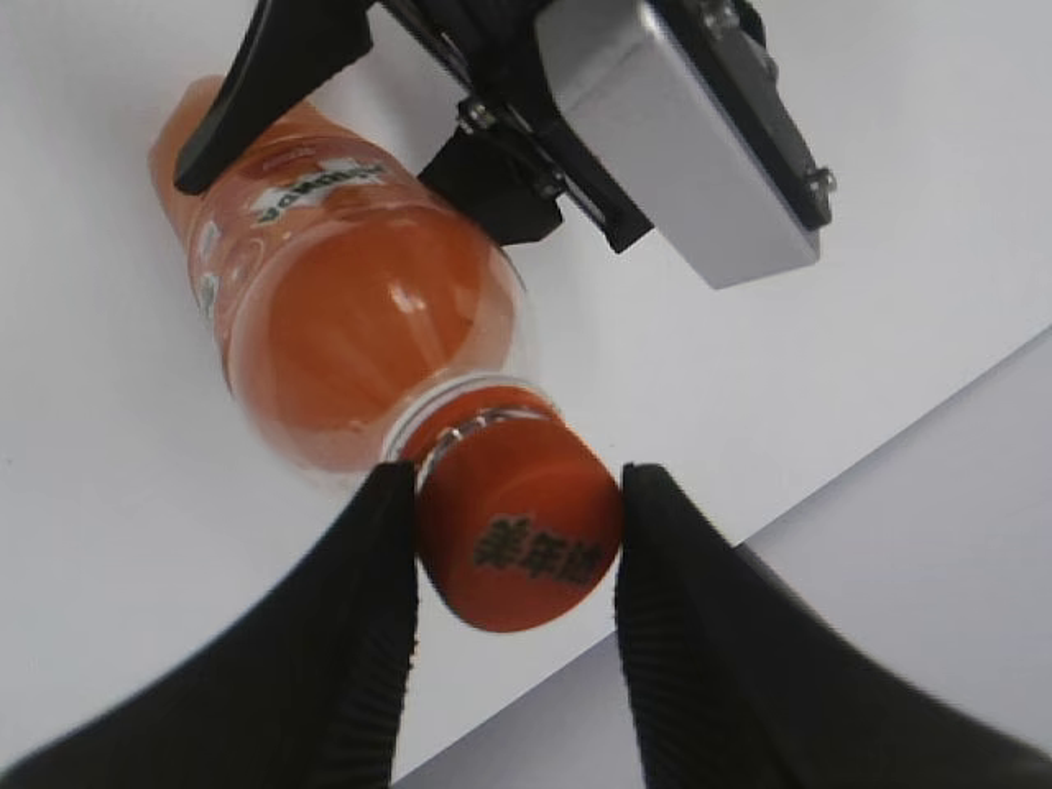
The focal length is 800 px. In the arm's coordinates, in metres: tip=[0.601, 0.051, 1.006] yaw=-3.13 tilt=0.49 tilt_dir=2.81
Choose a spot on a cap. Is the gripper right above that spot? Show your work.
Cap: pixel (518, 530)
Going straight down, the gripper lands at: (522, 533)
Error right in the picture ~ -0.006 m
Error up in the picture ~ 0.012 m
Picture right, in the arm's axes = (cos(yaw), sin(yaw)) = (cos(-3.13), sin(-3.13)) = (-1.000, -0.012)
Picture up, in the arm's axes = (-sin(yaw), cos(yaw)) = (0.012, -1.000)
Move = error right * picture right + error up * picture up = -0.006 * (-1.000, -0.012) + 0.012 * (0.012, -1.000) = (0.006, -0.012) m
Goal = tip + move = (0.601, 0.051) + (0.006, -0.012) = (0.607, 0.039) m
Length of the move = sqrt(0.006**2 + (-0.012)**2) = 0.013 m
Lined up (within 0.02 m)? 0.013 < 0.02, so yes
